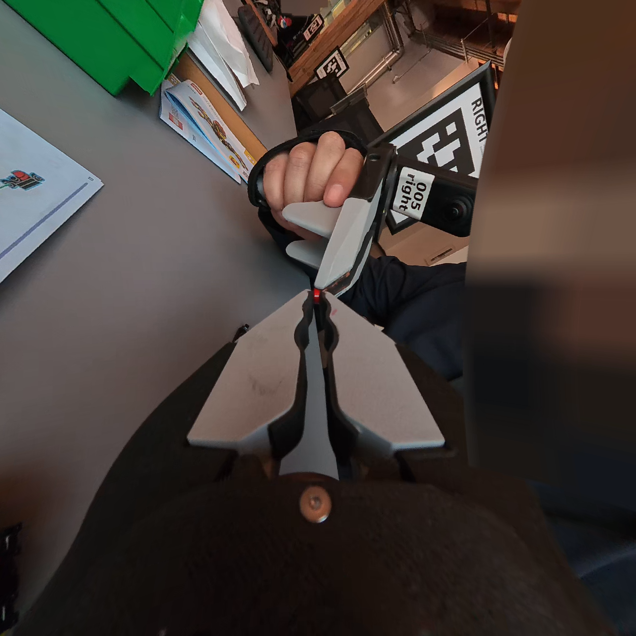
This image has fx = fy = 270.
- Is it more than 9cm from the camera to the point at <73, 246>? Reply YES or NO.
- YES
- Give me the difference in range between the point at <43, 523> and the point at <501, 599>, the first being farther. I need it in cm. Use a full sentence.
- With the point at <501, 599> set to zero depth, the point at <43, 523> sits at 5.5cm.
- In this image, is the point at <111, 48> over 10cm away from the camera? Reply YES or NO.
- YES
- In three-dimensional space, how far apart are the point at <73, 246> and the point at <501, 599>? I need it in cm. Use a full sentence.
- The distance separating the point at <73, 246> and the point at <501, 599> is roughly 21.0cm.
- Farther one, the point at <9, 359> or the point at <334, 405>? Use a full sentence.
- Between the point at <9, 359> and the point at <334, 405>, the greater distance from the camera belongs to the point at <9, 359>.
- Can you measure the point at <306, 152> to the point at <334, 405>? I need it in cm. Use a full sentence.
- Taking depth into account, the point at <306, 152> and the point at <334, 405> are 20.0cm apart.
